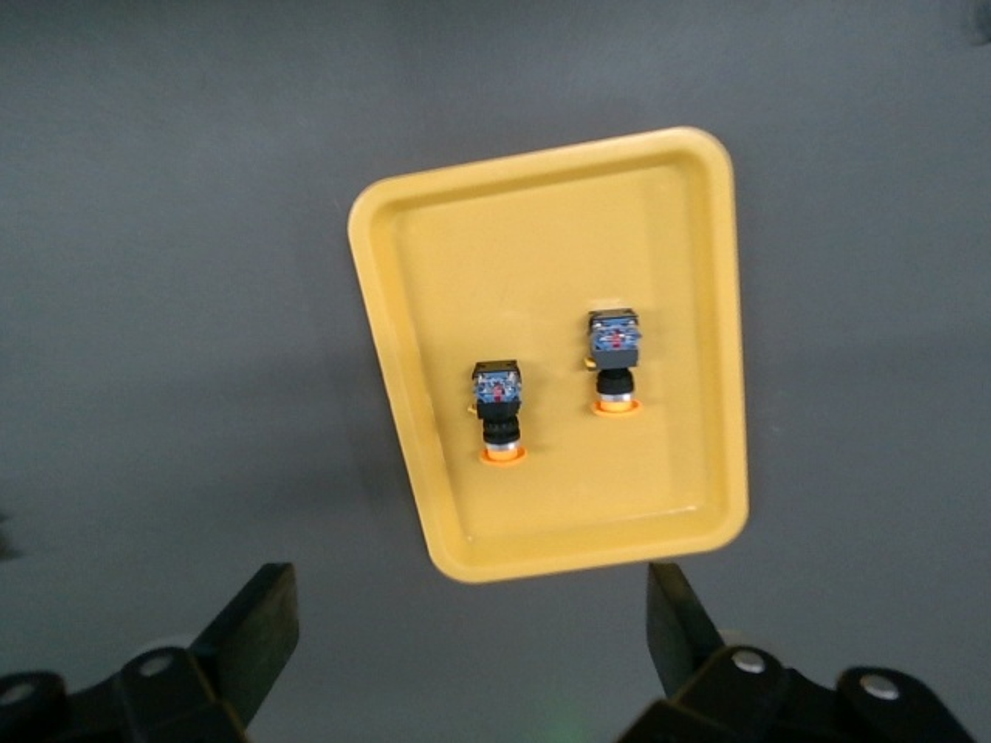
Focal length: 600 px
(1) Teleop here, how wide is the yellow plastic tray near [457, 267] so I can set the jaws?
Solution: 26.9 cm.
